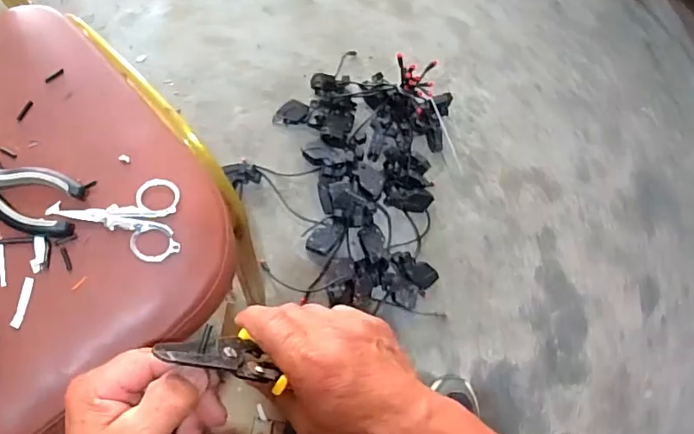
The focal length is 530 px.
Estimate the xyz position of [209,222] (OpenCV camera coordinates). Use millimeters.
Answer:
(-97, 3, 371)

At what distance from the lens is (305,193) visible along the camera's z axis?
87.4 cm

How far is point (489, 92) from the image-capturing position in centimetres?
99.6

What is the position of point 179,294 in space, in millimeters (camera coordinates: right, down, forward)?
(-117, 53, 353)

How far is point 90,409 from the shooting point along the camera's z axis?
24.8 centimetres

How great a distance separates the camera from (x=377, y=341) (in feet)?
1.066

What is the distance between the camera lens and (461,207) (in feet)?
2.979

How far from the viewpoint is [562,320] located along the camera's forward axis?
2.931 feet

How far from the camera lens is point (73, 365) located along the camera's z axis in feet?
1.048

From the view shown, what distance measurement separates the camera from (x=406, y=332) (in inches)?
32.29

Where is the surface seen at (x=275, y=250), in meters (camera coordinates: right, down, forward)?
(-0.114, 0.054, 0.839)

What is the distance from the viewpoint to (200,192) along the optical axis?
0.376 meters
